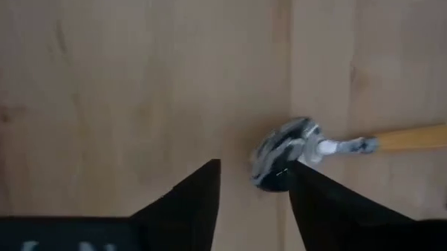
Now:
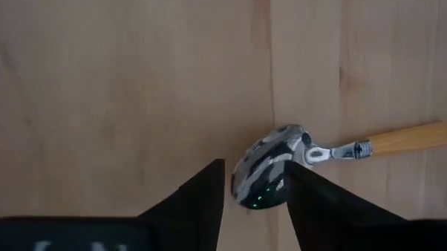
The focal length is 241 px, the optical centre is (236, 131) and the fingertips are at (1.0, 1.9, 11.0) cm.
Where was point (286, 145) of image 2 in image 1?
[300, 136]
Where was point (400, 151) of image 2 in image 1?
[403, 149]
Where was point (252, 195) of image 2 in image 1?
[267, 179]
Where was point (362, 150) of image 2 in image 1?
[368, 146]
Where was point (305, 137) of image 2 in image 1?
[316, 130]
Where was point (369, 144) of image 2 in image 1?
[374, 141]
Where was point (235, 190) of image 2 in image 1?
[253, 175]
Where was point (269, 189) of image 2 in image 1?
[281, 174]
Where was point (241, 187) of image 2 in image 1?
[257, 171]
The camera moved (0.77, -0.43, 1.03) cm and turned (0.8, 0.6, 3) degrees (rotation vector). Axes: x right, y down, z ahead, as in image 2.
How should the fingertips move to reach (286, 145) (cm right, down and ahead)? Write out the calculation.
Same point in image 1: (300, 136)
Lens distortion: small, but the parallax is too slight for a reliable depth
Depth ≈ 11.2 cm
Right of the camera = (x − centre x) × depth ÷ focal length = (286 − 236) × 11.2 ÷ 241 = 2.3 cm
Down from the camera = (y − centre y) × depth ÷ focal length = (145 − 131) × 11.2 ÷ 241 = 0.7 cm
From the fingertips = (right, down, depth) − fingertips = (2.3, 0.7, 11.2) − (1.0, 1.9, 11.0) = (1.3, -1.2, 0.2) cm
Is that point where the fingertips would close? maybe
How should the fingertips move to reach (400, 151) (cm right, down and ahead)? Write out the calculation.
Same point in image 1: (403, 149)
Lens distortion: small
Corrected for the turn = (403, 149) rotated by (-0.8, -0.6, -3) degrees = (400, 144)
Parallax in y = 144 − 151 = -7 px, too small to triangulate
Depth ≈ 16.0 cm
Right of the camera = (x − centre x) × depth ÷ focal length = (400 − 236) × 16.0 ÷ 241 = 10.9 cm
Down from the camera = (y − centre y) × depth ÷ focal length = (151 − 131) × 16.0 ÷ 241 = 1.3 cm
From the fingertips = (right, down, depth) − fingertips = (10.9, 1.3, 16.0) − (1.0, 1.9, 11.0) = (9.9, -0.6, 5.0) cm
Is that point where the fingertips would close? no
